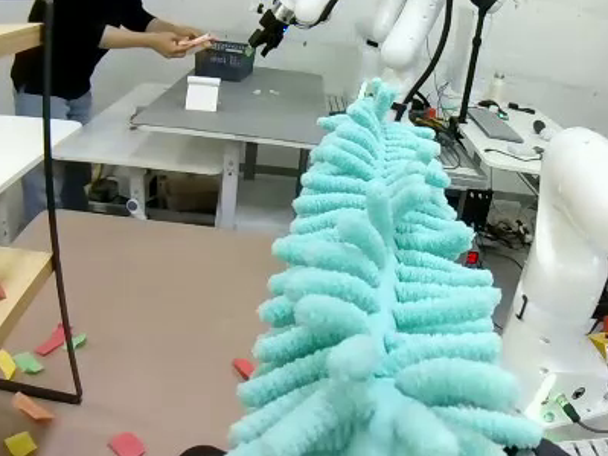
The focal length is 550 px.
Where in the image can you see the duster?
(371, 350)

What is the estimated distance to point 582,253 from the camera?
0.631m

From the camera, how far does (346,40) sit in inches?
116.86

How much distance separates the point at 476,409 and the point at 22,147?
1194mm

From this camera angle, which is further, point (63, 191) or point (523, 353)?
point (63, 191)

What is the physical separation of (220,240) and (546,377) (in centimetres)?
50.0

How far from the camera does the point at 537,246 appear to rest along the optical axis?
668mm

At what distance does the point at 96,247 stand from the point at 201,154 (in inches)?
46.39

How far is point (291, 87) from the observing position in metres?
2.216

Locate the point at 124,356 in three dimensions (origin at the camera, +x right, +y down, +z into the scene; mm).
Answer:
(-190, 134, 551)

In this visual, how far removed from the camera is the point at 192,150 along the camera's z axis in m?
1.899

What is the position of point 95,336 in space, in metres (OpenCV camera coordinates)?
(-0.229, 0.118, 0.570)

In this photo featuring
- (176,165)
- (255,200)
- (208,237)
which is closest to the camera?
(208,237)

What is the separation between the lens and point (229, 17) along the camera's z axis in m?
2.974

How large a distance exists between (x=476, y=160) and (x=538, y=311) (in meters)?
1.207

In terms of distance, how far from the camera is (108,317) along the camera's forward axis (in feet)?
1.977

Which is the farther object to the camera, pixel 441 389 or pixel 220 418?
pixel 220 418

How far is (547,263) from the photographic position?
64.9 centimetres
